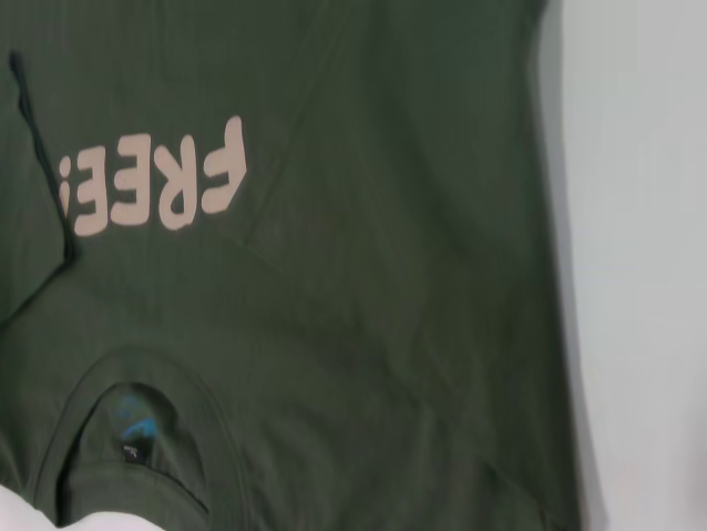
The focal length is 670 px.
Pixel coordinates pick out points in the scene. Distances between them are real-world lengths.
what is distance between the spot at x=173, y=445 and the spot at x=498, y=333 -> Around 195mm
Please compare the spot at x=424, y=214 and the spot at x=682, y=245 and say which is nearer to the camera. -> The spot at x=682, y=245
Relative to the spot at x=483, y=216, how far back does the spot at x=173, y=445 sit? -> Around 99mm
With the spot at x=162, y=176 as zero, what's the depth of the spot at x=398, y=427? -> Around -109mm
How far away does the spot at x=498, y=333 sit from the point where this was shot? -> Around 247mm
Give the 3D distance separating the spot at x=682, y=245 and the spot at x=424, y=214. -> Around 92mm
